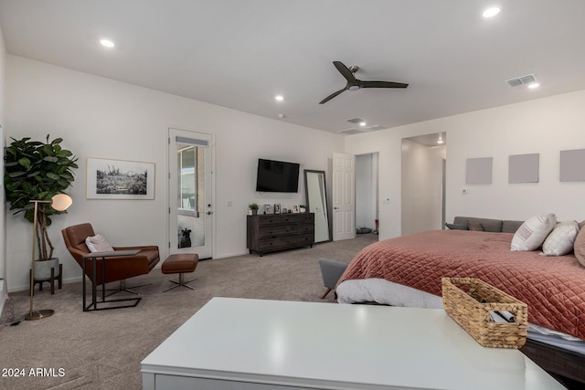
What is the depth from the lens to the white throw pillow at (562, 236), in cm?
227.5
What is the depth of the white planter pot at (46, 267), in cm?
338.9
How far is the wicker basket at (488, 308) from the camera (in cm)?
90.6
